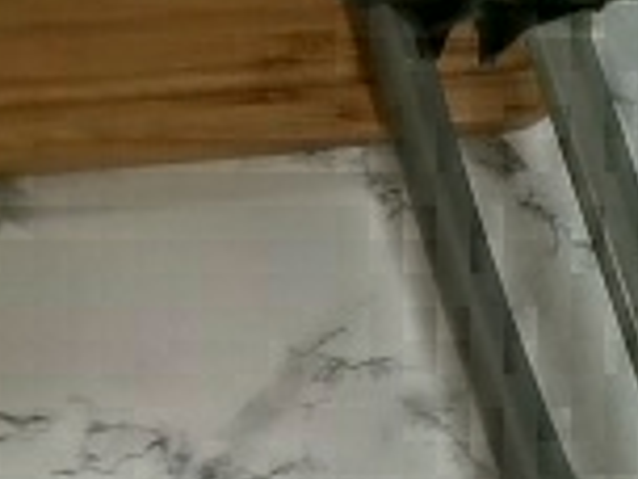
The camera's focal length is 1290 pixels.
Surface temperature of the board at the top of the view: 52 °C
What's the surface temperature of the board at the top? The board's surface temperature is 52 °C.
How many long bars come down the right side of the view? There are two long bars.
What's the distance from my viewpoint to the spot at (505, 380) in mm? Roughly is fine. Leave out the unit. 362
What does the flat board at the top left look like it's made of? Wood
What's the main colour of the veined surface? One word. White
